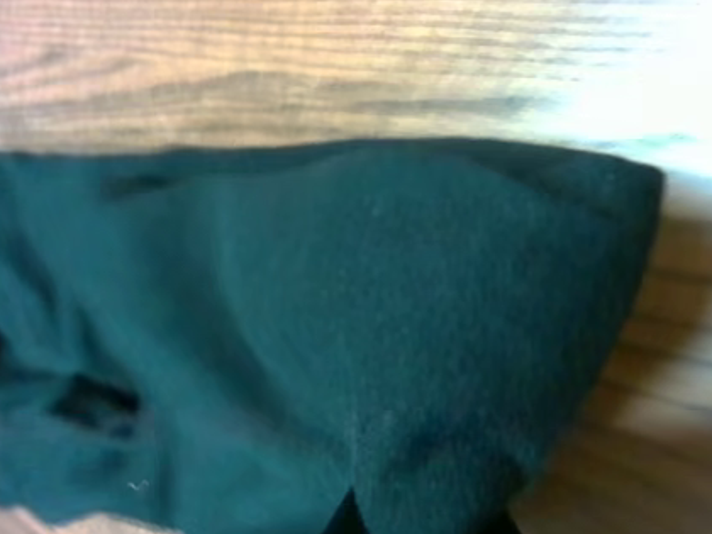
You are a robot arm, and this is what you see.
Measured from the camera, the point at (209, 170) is 8.7 inches away.
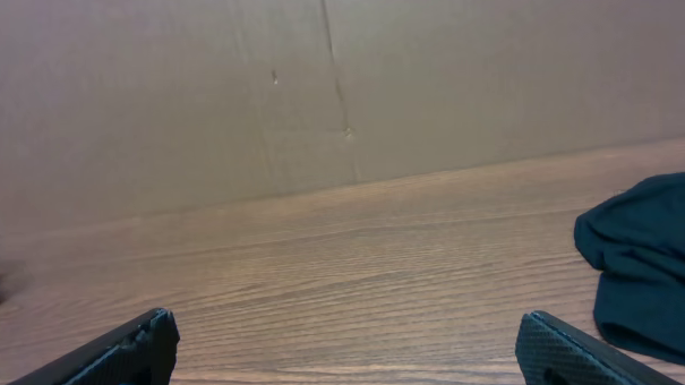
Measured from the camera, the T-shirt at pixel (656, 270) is 12.5 inches away.
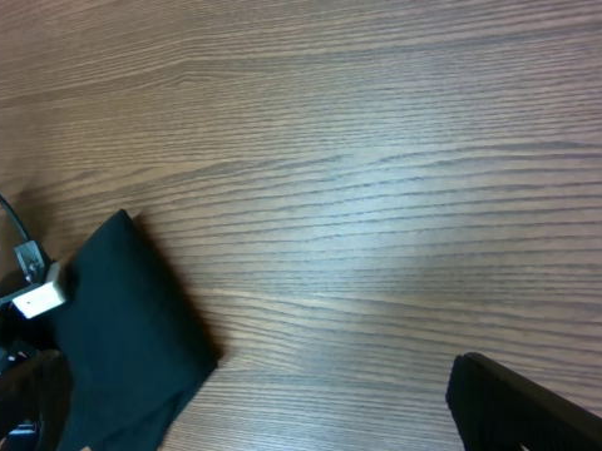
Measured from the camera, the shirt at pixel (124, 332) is 14.2 inches away.
